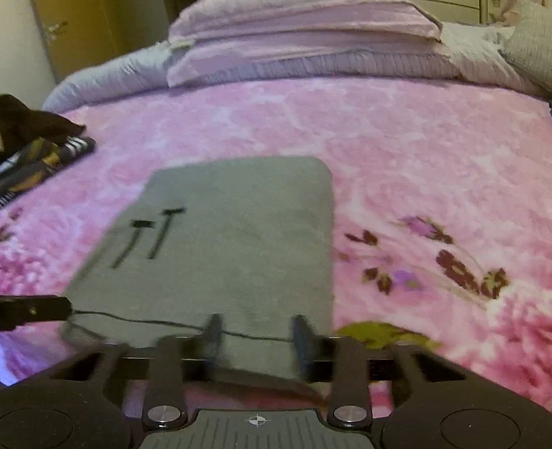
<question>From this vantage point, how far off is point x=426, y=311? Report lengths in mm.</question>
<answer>Point x=426, y=311 sits about 207 millimeters away.</answer>
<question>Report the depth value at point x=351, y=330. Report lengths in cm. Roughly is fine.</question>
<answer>Somewhere near 20 centimeters.</answer>
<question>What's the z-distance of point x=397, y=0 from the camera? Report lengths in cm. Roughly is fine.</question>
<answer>55 centimeters from the camera.</answer>
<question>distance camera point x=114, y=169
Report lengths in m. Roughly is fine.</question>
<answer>Approximately 0.45 meters.</answer>
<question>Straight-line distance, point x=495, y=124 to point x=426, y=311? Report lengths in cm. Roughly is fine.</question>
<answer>~47 centimeters</answer>
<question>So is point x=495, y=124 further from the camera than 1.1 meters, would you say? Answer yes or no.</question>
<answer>No</answer>
